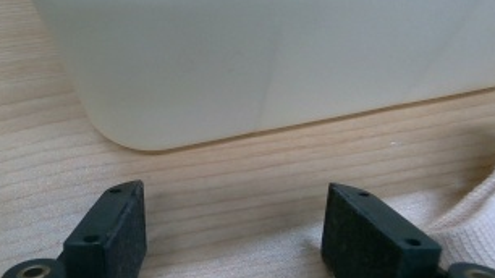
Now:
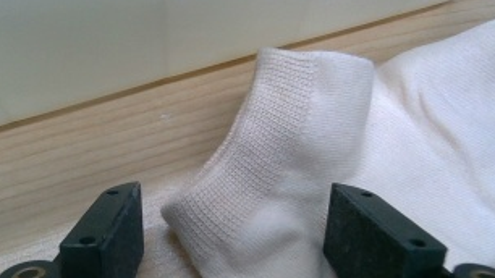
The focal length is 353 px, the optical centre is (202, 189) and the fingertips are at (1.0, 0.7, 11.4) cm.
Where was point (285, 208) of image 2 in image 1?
out of view
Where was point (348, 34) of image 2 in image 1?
out of view
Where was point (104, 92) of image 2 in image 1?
[341, 113]
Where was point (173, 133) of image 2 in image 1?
[407, 162]
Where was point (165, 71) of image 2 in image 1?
[402, 98]
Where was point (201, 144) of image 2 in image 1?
[439, 177]
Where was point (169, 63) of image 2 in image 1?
[411, 90]
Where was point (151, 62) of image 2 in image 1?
[399, 88]
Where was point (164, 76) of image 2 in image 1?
[397, 103]
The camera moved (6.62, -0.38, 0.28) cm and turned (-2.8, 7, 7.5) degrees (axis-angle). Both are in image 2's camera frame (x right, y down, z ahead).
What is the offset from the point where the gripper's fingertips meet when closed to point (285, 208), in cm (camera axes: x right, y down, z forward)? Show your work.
Same point in image 1: out of view, so can't triangulate
Depth by eye ≈ 10.0 cm
Right of the camera = (x - centre x) · depth / focal length = (285 - 202) · 10.0 / 353 = 2.4 cm
Down from the camera = (y - centre y) · depth / focal length = (208 - 189) · 10.0 / 353 = 0.5 cm
Offset = (right, down, depth) - fingertips = (2.4, 0.5, 10.0) - (1.0, 0.7, 11.4) = (1.4, -0.2, -1.4) cm
Would closing now pinch that exact spot? yes
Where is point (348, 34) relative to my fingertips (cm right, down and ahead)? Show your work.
Same point in image 1: out of view, so can't triangulate
Depth by eye ≈ 16.0 cm
Right of the camera = (x - centre x) · depth / focal length = (348 - 202) · 16.0 / 353 = 6.6 cm
Down from the camera = (y - centre y) · depth / focal length = (34 - 189) · 16.0 / 353 = -7.0 cm
Offset = (right, down, depth) - fingertips = (6.6, -7.0, 16.0) - (1.0, 0.7, 11.4) = (5.6, -7.7, 4.6) cm
Would closing now pinch that exact spot? no
